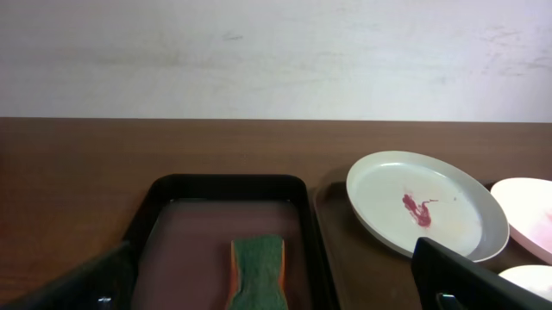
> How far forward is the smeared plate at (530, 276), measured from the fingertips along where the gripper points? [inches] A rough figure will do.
Around 5 in forward.
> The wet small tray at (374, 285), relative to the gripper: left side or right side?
My answer: right.
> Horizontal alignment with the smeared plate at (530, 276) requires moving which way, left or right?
Going by the photo, right.
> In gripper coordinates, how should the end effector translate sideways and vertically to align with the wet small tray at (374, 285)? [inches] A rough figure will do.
The gripper should go 4 in to the right and 6 in down.
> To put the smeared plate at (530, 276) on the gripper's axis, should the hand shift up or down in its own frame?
In the tool frame, pointing straight at the smeared plate at (530, 276) requires the gripper to move down.
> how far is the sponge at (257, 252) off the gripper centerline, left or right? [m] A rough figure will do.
Looks like 0.02 m to the left.
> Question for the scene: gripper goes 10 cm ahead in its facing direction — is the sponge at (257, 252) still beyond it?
yes
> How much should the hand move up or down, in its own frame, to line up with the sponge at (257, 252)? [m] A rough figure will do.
For the arm to point straight at the sponge at (257, 252), its up/down shift in the gripper's frame is 0.13 m down.
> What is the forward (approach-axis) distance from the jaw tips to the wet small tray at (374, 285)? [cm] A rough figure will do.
12 cm along the approach axis.
